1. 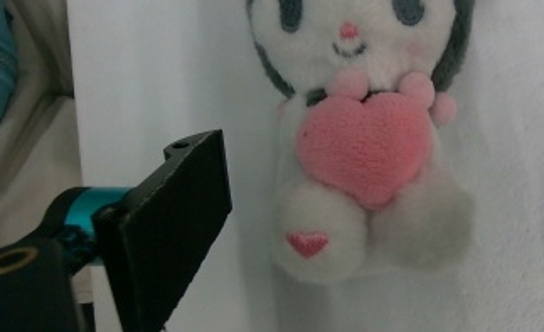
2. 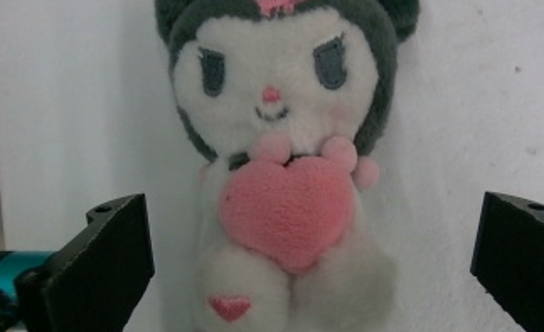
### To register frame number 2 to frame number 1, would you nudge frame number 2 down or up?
up

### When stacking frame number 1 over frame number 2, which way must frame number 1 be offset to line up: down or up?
down

